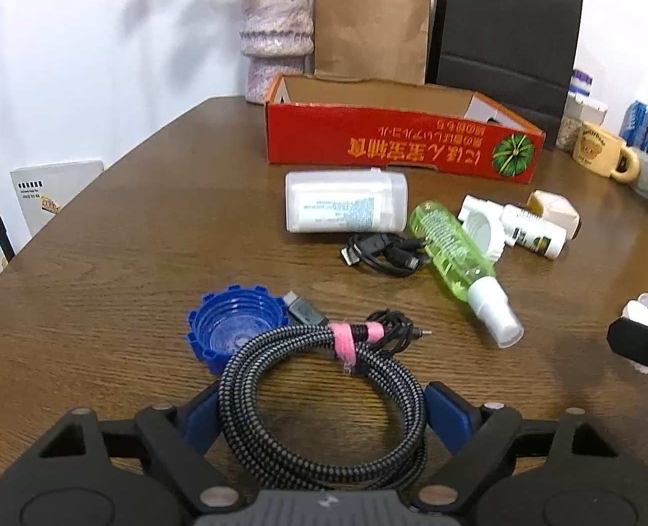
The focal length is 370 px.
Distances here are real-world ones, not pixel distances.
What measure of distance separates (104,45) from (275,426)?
0.925 metres

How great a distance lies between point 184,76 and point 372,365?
79.5 cm

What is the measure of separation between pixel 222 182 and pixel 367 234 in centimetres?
17.6

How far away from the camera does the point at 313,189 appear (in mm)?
248

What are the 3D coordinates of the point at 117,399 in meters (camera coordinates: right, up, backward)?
(-0.109, -0.070, -0.165)

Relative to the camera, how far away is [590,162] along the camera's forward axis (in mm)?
534

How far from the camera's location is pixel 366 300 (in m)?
0.235

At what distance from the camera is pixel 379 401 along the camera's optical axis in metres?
0.176

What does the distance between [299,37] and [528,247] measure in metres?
0.515

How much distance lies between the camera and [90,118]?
2.544 ft

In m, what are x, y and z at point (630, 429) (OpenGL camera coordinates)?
(0.189, -0.096, -0.153)

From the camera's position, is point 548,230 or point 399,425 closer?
point 399,425

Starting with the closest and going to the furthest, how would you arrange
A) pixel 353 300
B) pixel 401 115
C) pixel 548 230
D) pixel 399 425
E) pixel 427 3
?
pixel 399 425 < pixel 353 300 < pixel 548 230 < pixel 401 115 < pixel 427 3

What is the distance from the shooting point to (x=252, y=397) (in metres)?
0.132

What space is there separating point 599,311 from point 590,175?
1.382 ft

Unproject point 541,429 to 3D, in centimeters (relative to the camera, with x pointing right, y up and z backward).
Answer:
(5.8, -4.3, -7.9)

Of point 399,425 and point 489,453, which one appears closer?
point 489,453

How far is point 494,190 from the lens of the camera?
1.284 feet

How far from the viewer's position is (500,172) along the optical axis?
0.414 m

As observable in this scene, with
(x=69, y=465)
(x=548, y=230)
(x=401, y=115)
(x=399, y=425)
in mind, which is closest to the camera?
(x=69, y=465)

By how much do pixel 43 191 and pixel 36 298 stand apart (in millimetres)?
972

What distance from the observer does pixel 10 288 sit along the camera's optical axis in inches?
8.91

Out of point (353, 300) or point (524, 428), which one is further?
point (353, 300)
